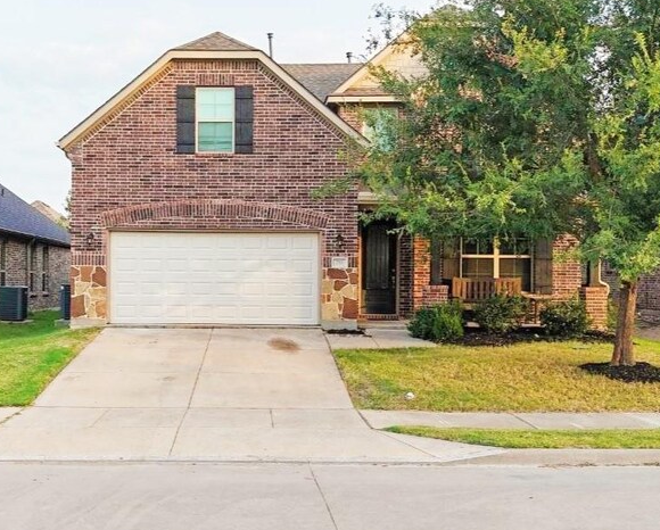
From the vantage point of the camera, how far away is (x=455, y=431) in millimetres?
8676

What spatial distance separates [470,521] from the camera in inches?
217

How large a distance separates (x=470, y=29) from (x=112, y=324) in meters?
9.61

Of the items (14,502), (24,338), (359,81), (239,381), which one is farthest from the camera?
(359,81)

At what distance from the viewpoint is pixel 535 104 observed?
11.0 metres

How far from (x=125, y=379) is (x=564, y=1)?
8826 millimetres

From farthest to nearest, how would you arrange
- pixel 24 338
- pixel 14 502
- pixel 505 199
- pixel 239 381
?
pixel 24 338, pixel 239 381, pixel 505 199, pixel 14 502

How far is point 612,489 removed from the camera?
21.4 feet

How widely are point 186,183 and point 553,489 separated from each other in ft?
37.4

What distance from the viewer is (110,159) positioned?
1590 cm

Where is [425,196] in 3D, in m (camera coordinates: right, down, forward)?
(1.50, -1.09, 11.46)

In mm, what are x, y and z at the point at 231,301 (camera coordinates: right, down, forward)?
(-2165, 813, 15990)

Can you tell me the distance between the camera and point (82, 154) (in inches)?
626

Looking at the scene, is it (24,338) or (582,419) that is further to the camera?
(24,338)

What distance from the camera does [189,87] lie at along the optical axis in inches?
629

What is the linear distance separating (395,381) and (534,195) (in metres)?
3.64

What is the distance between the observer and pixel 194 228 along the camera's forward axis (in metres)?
15.9

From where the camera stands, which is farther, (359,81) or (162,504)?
(359,81)

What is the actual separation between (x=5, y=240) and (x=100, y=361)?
478 inches

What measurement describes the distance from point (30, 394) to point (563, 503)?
759 cm

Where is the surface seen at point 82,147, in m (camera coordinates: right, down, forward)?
(-5.42, -2.58, 15.89)

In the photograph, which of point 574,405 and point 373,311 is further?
point 373,311

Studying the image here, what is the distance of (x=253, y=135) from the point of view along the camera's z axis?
1602 centimetres
